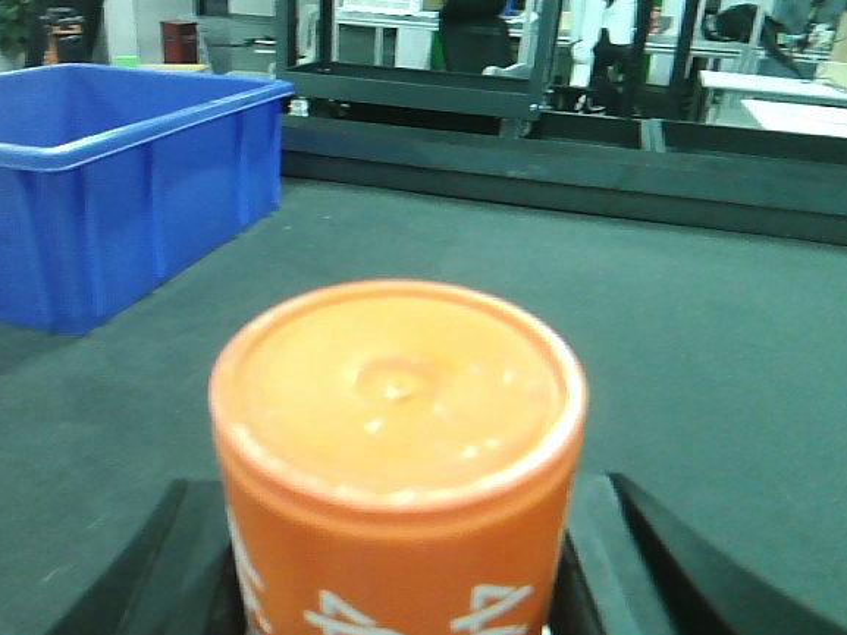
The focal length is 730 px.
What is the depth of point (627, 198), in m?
1.03
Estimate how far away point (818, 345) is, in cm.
71.1
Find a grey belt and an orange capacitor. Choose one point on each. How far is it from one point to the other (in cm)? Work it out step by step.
Grey belt: pixel (680, 338), depth ≈ 71.8 cm
Orange capacitor: pixel (395, 439), depth ≈ 7.6 cm
Difference in the image plane ≈ 28.6 cm
Depth difference = 71.8 − 7.6 = 64.2 cm
Straight-line distance = √(difference in the image plane² + depth difference²) = √(28.6² + 64.2²) = 70.3 cm
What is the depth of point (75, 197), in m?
0.61
